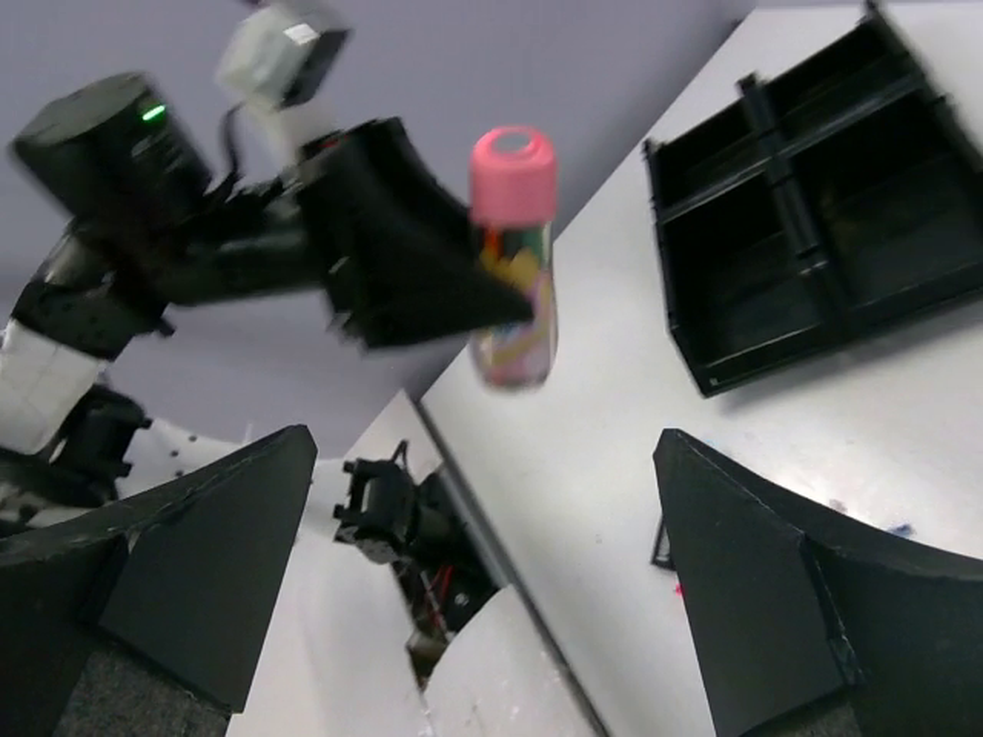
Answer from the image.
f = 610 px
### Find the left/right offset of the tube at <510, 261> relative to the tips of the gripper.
right: 0.8 centimeters

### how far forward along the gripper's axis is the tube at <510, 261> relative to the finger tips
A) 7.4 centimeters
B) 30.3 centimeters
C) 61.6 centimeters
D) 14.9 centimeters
D

